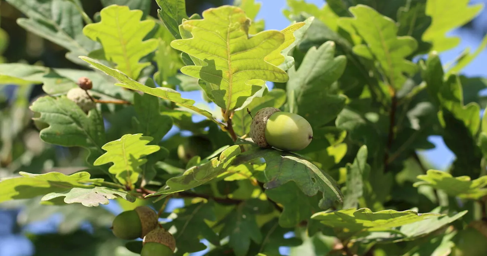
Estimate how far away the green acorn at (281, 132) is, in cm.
53.6
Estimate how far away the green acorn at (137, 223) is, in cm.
57.5
